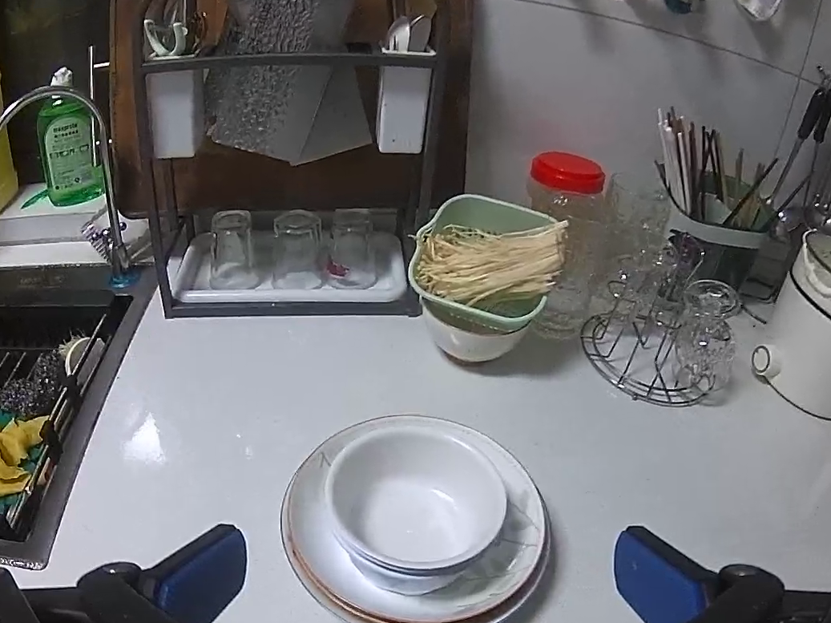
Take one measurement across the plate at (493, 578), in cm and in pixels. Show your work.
Actual size ~ 19.3 cm
Edge pixels: (298, 470), (533, 575)
Apparent size = sqrt((533 - 298)**2 + (575 - 470)**2) = 257 px
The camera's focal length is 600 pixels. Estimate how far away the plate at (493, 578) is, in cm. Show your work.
Distance = focal length * actual size / apparent size = 600 * 19.3 / 257 = 45.1 cm
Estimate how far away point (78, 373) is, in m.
0.577
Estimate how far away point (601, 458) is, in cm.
55.2
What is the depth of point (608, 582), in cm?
45.0
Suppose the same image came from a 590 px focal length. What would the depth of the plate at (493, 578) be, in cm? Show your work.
Distance = focal length * actual size / apparent size = 590 * 19.3 / 257 = 44.3 cm
